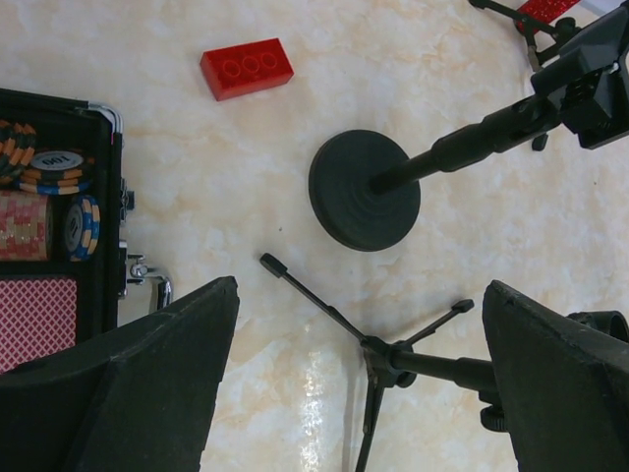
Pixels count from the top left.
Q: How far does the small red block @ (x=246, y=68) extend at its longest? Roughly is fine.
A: 66 millimetres.
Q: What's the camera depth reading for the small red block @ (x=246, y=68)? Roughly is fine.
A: 326 millimetres.
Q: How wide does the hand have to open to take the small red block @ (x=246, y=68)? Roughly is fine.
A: 35 millimetres.
